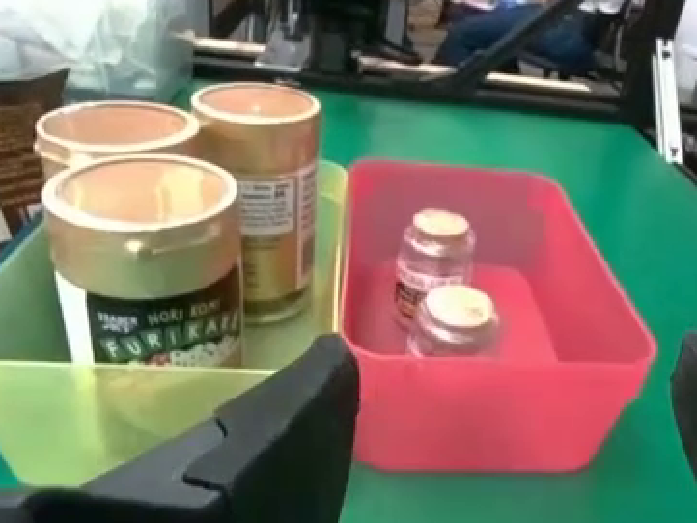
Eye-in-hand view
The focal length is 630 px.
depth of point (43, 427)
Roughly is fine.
Close to 24 centimeters.
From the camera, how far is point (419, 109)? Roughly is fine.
Roughly 68 centimeters.
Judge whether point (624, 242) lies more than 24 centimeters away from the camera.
yes
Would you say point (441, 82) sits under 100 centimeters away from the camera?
yes
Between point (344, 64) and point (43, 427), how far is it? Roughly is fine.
53 centimeters
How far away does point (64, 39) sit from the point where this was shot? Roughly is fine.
Its depth is about 56 centimeters.
